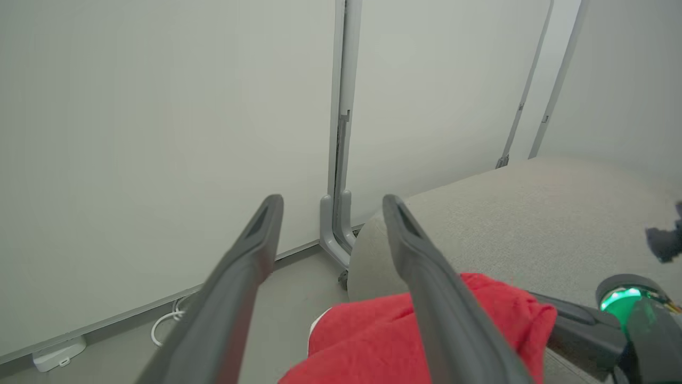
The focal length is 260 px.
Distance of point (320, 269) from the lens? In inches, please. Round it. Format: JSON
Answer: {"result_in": 34}
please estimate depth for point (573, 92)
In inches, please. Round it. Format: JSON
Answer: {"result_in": 45}
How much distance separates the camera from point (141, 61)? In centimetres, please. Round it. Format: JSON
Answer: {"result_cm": 45}
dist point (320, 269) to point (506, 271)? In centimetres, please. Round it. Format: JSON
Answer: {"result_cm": 60}
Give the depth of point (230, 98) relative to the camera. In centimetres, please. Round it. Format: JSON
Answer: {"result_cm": 56}
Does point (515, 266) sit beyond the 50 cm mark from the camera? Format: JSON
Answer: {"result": false}
